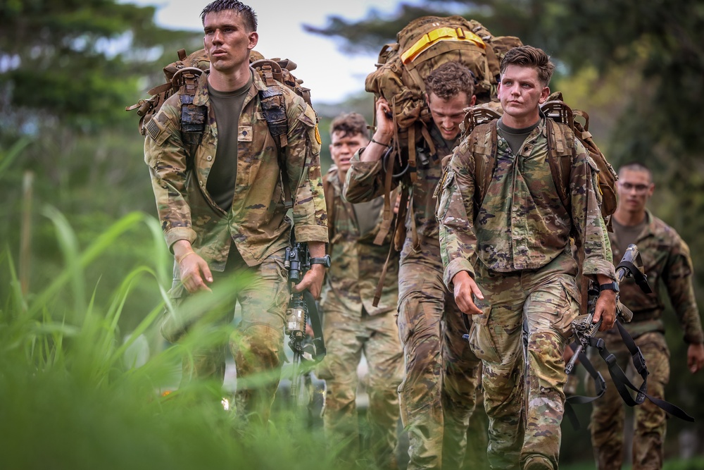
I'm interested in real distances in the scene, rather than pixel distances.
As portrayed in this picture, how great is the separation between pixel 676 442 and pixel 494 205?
4760cm

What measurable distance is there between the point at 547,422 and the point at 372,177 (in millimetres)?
3949

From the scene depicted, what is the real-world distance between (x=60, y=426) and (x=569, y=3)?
35.4m

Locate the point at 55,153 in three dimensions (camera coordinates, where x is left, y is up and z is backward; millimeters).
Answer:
(9553, 2629, -61687)

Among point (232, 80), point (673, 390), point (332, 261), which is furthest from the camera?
point (673, 390)

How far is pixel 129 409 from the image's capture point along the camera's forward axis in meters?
6.81

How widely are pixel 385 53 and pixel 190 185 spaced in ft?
11.6

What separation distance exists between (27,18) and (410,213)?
141 ft

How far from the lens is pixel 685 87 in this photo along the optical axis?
130ft

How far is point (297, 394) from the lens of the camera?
12094 millimetres

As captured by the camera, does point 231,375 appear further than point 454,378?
Yes

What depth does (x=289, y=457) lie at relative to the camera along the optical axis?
726 cm

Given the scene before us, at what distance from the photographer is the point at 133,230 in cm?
5525

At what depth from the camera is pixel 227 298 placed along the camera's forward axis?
10.9 metres

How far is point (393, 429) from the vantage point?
17156 millimetres

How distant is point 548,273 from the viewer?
38.9 feet

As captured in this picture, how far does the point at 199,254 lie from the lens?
1242 centimetres

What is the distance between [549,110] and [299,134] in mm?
1640

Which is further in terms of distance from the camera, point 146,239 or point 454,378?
point 146,239

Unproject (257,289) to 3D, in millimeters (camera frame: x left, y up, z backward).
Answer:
(591, -343, -11969)

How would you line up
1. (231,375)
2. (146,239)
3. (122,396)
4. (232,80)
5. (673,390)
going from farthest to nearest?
1. (146,239)
2. (673,390)
3. (231,375)
4. (232,80)
5. (122,396)

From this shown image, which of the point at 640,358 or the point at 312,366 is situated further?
the point at 640,358

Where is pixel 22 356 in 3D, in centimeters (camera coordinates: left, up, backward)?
(129, -48, -752)
